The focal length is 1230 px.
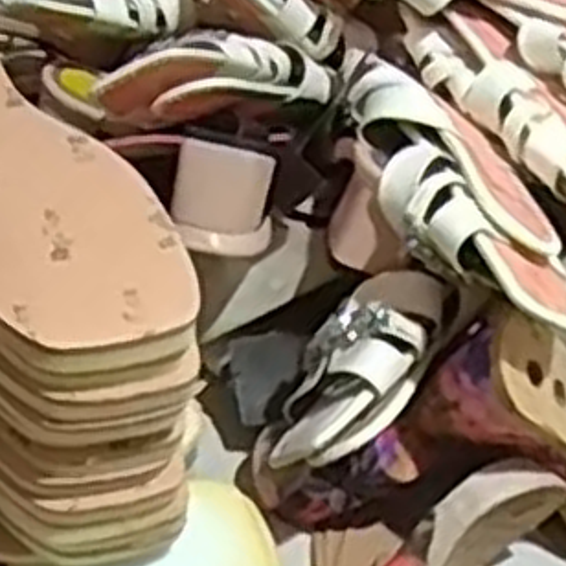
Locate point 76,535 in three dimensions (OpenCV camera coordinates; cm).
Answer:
(-8.1, 9.9, 47.3)

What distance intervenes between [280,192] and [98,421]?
336 millimetres

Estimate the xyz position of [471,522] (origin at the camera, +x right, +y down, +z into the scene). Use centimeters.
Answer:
(9.6, 12.4, 65.0)

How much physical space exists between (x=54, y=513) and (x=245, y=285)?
12.37 inches

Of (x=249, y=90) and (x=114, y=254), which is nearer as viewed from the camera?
(x=114, y=254)

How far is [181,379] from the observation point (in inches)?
17.33

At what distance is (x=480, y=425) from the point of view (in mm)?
661

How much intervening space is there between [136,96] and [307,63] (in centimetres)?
13.2

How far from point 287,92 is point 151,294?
1.259ft

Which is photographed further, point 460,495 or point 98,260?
point 460,495

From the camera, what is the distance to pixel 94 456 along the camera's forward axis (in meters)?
0.449

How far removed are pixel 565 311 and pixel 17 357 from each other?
0.319m

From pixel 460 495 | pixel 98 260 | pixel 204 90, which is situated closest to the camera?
pixel 98 260

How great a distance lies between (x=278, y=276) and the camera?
0.759 m

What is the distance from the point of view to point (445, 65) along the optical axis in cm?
77.5

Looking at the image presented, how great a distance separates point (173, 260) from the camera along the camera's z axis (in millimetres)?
443

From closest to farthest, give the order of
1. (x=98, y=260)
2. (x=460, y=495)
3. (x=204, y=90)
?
(x=98, y=260) → (x=460, y=495) → (x=204, y=90)

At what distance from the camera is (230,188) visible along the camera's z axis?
2.194 feet

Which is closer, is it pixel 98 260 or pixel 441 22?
pixel 98 260

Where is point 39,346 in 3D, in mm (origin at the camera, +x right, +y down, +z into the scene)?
(-81, 21, 404)

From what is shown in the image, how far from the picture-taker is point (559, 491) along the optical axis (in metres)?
0.694

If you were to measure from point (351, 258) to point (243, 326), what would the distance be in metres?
0.102

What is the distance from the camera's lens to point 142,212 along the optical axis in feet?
1.501
